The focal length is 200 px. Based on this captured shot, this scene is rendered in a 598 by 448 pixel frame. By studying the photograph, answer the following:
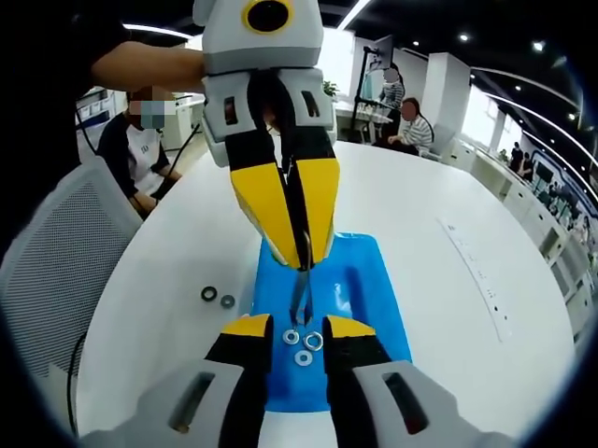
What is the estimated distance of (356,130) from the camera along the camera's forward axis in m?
2.012

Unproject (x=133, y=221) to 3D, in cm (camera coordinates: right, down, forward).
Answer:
(-29.2, -1.1, 25.4)

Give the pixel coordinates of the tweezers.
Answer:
(301, 290)

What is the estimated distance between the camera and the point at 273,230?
0.259 ft

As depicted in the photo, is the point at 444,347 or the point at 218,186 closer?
the point at 444,347

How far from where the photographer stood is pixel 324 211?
0.085 metres

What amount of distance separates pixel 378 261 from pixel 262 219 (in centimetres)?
14.8

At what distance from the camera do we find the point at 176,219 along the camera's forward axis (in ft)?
0.928

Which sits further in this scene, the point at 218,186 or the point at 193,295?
the point at 218,186

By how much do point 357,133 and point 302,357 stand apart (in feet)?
7.704

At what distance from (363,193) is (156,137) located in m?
0.867

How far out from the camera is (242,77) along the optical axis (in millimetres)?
95

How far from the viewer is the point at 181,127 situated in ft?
8.183

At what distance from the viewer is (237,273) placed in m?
0.222

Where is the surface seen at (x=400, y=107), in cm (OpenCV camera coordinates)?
(104.6, -125.8, 158.7)

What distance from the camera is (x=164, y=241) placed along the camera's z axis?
0.805 ft

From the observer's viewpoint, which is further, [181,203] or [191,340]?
[181,203]

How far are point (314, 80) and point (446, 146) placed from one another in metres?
2.295
